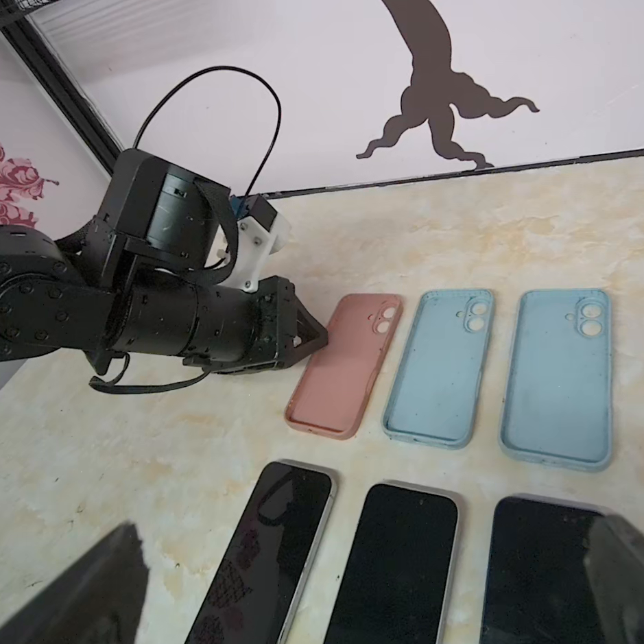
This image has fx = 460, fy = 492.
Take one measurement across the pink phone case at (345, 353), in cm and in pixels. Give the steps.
Physical size: about 15.2 cm
Edges: (316, 433), (368, 294)
Size in the image = sqrt((368 - 316)^2 + (433 - 294)^2) = 148 px
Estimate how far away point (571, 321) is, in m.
0.39
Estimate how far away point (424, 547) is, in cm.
30.3
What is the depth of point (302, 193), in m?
0.75
